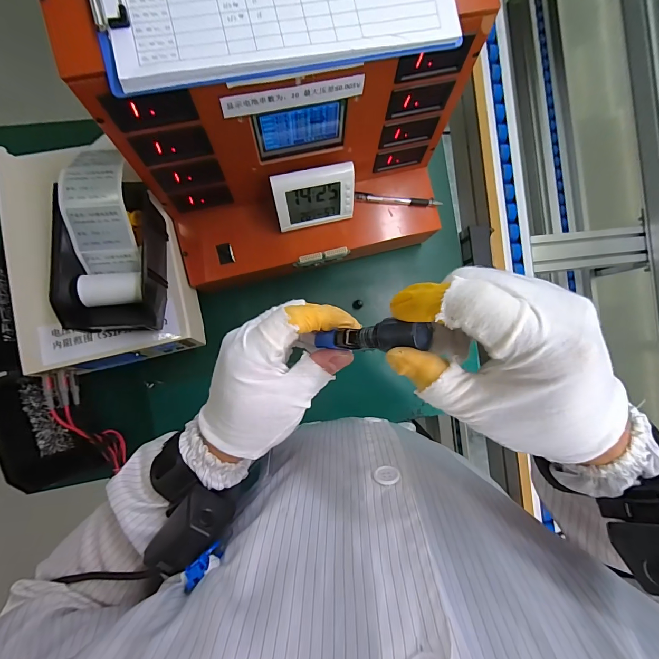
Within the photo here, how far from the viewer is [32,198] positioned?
49.3 cm

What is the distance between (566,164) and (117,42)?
120.6 centimetres

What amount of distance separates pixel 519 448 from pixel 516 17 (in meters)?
1.52

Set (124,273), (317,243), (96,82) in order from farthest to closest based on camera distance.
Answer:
1. (317,243)
2. (124,273)
3. (96,82)

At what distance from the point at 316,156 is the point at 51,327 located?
422mm

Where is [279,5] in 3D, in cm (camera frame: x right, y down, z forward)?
(-4.2, -28.0, 31.0)

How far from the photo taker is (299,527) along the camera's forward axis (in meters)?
0.22

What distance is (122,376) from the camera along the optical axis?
1.898 ft

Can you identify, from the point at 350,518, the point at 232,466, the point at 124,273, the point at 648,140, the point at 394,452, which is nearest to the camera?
the point at 350,518

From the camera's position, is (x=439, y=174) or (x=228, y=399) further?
(x=439, y=174)

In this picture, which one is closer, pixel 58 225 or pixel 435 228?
pixel 58 225

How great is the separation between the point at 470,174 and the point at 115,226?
615mm

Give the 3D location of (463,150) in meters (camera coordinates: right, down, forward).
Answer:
(0.269, -0.354, 0.692)

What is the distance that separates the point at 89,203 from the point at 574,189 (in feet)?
4.05

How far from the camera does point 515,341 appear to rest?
0.461 ft

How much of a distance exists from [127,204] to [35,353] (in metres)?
0.23

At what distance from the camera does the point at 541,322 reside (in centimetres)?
13.8

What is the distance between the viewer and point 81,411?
539mm

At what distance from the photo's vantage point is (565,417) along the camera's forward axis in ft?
0.47

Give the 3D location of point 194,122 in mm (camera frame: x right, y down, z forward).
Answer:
(-142, -218, 377)

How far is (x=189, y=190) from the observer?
0.47 m

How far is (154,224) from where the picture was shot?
0.45 meters

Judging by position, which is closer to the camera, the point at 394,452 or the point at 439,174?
the point at 394,452
